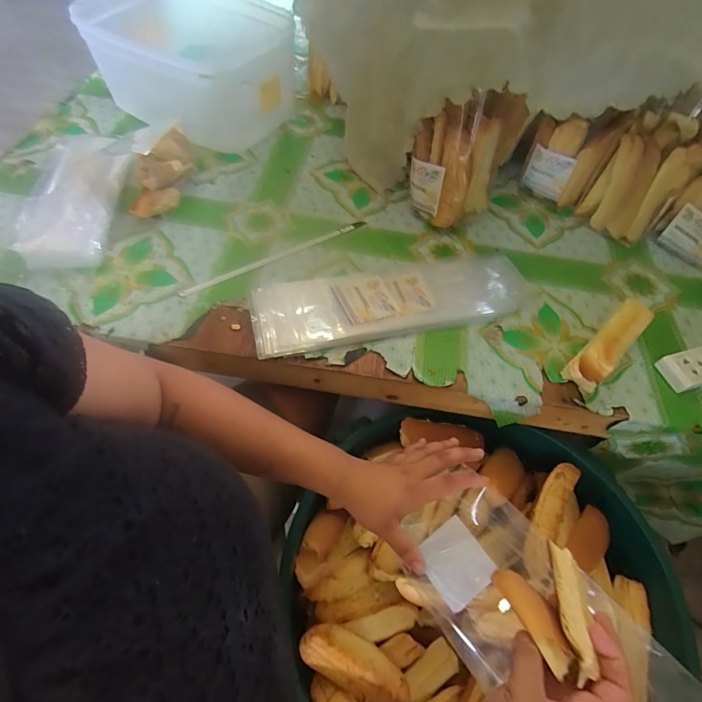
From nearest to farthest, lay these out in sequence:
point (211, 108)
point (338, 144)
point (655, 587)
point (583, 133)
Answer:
point (655, 587) < point (583, 133) < point (211, 108) < point (338, 144)

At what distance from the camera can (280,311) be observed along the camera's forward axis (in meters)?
0.49

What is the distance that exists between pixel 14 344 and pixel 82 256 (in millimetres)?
381

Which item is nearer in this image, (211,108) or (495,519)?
(495,519)

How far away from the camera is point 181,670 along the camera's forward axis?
16.1 centimetres

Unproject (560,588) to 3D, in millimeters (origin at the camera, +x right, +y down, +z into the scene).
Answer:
(154, 175, 287)

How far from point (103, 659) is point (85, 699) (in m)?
0.01

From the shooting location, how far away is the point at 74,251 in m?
0.51

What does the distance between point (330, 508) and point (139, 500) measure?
0.34m

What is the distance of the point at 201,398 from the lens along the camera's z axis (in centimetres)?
34.7

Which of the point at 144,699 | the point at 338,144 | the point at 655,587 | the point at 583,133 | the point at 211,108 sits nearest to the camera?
the point at 144,699

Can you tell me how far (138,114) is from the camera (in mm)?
699

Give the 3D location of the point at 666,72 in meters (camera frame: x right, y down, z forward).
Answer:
(0.378, -0.333, 0.467)

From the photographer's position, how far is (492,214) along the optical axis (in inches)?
25.37

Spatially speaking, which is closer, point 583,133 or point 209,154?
point 583,133

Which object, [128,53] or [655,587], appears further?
[128,53]

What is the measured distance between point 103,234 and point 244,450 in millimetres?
406

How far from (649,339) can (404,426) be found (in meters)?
0.34

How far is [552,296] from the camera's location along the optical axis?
56.0 centimetres

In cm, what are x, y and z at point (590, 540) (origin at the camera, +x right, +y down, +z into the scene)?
(27.8, 22.0, 45.3)

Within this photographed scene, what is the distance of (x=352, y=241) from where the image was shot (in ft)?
1.98

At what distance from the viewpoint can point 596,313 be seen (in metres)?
0.54

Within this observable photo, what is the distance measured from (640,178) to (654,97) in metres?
0.11
